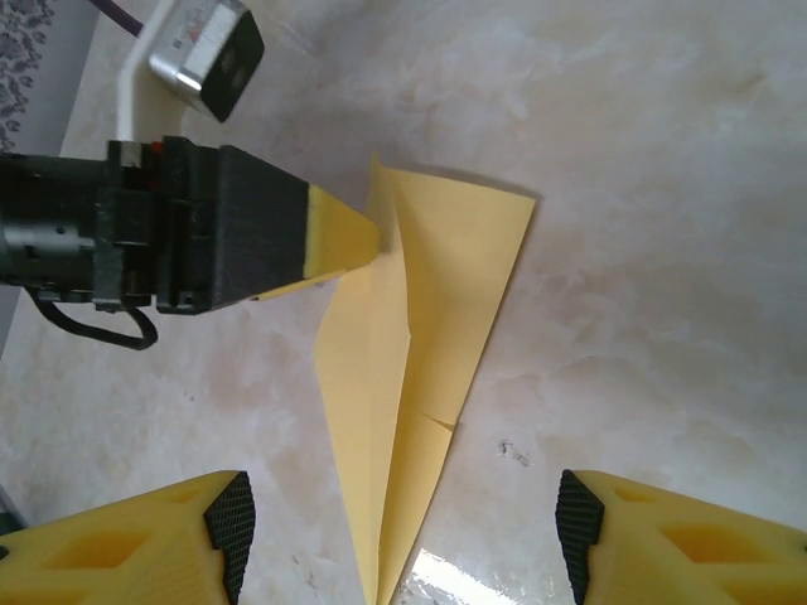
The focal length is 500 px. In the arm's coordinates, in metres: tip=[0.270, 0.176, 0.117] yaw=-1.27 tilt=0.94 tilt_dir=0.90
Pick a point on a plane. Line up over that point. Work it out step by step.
Plane: pixel (418, 328)
Spot straight below the gripper: (589, 473)
Gap right in the picture ≈ -0.070 m
Gap up in the picture ≈ 0.062 m
Picture right, in the arm's axes = (cos(yaw), sin(yaw)) = (cos(-1.27), sin(-1.27)) = (0.296, -0.955)
Picture up, in the arm's axes = (-sin(yaw), cos(yaw)) = (0.955, 0.296)
Move = gap right · picture right + gap up · picture up = -0.070 · (0.296, -0.955) + 0.062 · (0.955, 0.296) = (0.038, 0.085) m
Goal = tip + move = (0.270, 0.176) + (0.038, 0.085) = (0.308, 0.261) m
Distance to move = √(0.038² + 0.085²) = 0.093 m
Lined up before the move (within 0.02 m)? 0.093 ≥ 0.02, so no
